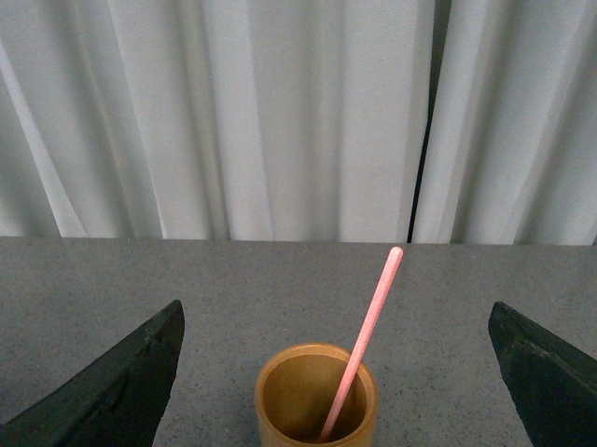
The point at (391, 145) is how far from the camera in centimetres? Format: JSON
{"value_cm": 56.2}
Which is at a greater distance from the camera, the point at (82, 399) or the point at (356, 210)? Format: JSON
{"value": "point at (356, 210)"}
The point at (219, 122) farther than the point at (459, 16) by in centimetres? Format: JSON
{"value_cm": 10.3}
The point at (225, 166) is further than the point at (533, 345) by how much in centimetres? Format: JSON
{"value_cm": 53.6}
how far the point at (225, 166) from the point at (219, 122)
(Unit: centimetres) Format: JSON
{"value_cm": 7.5}
